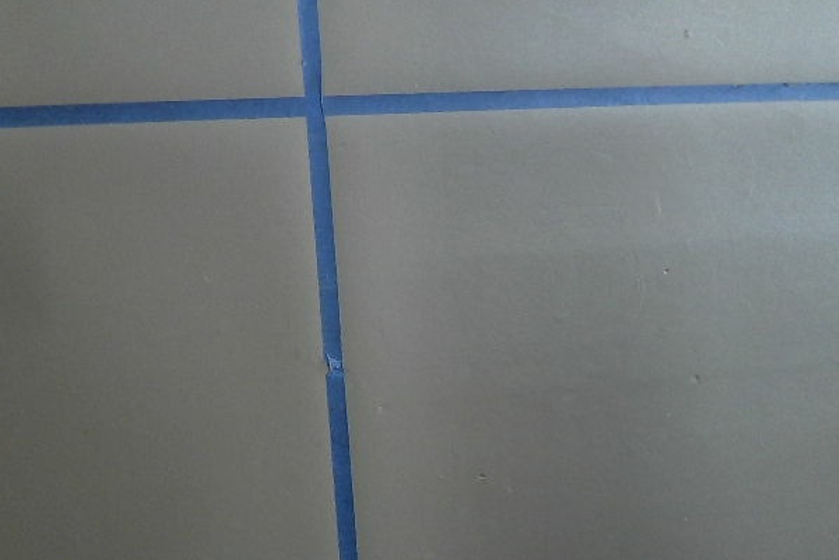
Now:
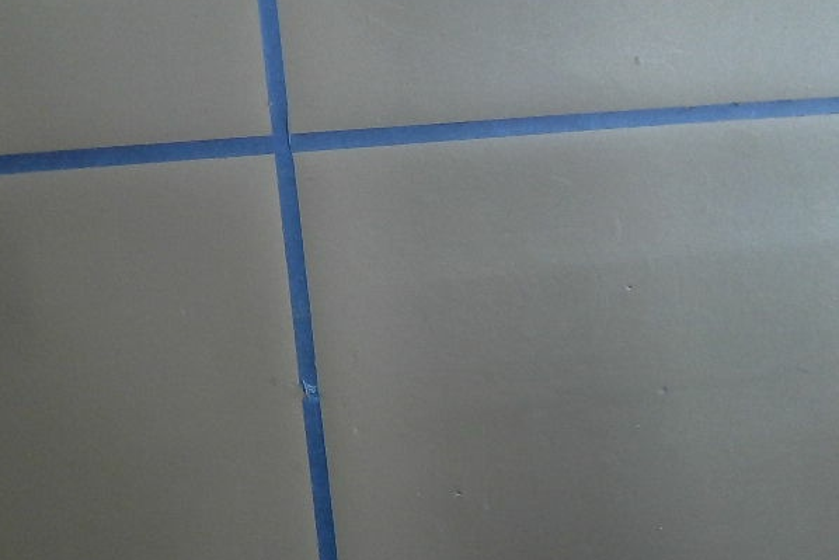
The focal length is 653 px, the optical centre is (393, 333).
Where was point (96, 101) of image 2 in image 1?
[121, 53]
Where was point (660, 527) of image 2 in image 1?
[684, 517]
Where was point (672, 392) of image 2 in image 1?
[704, 380]
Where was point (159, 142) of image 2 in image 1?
[186, 99]
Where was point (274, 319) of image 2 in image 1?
[299, 290]
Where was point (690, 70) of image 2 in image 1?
[741, 47]
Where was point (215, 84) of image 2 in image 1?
[246, 41]
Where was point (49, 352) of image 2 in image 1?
[66, 316]
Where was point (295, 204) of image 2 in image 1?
[325, 170]
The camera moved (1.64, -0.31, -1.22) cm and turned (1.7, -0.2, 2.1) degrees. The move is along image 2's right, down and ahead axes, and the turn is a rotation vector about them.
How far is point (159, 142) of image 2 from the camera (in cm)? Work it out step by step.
In image 1: (186, 99)
Lens distortion: small
Without the rotation = (186, 99) rotated by (-1.7, 0.2, -2.1) degrees = (183, 128)
Disparity in x = 183 − 159 = 24 px
Pixels from centre = 183 − 393 = -210 px
Depth = (focal length × move right − pixels from centre × move ahead) / disparity = (653 × 1.64 − (-210) × (-1.22)) / 24 = (1070.92 − 256.2) / 24 = 814.72 / 24 = 33.9 cm
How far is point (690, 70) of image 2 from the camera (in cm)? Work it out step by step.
In image 1: (741, 47)
Lens distortion: small
Without the rotation = (741, 47) rotated by (-1.7, 0.2, -2.1) degrees = (729, 57)
Disparity in x = 729 − 690 = 39 px
Pixels from centre = 729 − 393 = 336 px
Depth = (focal length × move right − pixels from centre × move ahead) / disparity = (653 × 1.64 − 336 × (-1.22)) / 39 = (1070.92 − (-409.92)) / 39 = 1480.84 / 39 = 38.0 cm
